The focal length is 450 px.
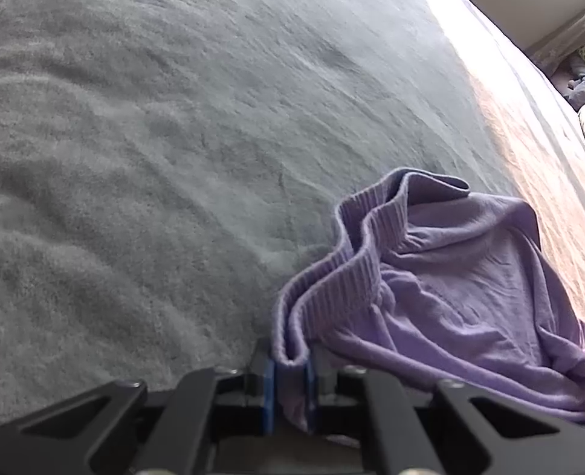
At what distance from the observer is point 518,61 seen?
1.034 metres

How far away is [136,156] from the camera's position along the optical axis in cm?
17.7

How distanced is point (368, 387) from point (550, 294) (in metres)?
0.293

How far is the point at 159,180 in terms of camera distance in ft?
0.581

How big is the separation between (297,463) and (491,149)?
415mm

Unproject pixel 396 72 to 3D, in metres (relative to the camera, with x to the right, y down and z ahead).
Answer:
(0.099, -0.158, 0.404)

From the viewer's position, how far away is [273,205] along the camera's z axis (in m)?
0.209

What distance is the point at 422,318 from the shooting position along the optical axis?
8.50 inches

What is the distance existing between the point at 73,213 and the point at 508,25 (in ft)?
8.298

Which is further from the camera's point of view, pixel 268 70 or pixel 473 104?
pixel 473 104

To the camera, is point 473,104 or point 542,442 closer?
point 542,442

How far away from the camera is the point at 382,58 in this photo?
15.82 inches

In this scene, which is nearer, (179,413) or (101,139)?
(179,413)

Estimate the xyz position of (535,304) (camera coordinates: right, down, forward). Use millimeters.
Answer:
(186, 51, 308)

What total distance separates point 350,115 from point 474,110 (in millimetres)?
273

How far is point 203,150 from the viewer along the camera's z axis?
20.2 cm

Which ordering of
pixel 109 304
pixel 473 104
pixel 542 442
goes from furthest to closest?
pixel 473 104 > pixel 109 304 > pixel 542 442

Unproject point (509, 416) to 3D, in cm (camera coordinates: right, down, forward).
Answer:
(4.2, 3.4, 7.5)

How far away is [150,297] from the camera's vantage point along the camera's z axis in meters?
0.149

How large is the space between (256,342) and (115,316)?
0.052m

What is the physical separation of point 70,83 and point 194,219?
0.086 meters

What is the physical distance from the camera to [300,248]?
0.205 m

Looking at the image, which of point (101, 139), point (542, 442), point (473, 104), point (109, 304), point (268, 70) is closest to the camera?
point (542, 442)
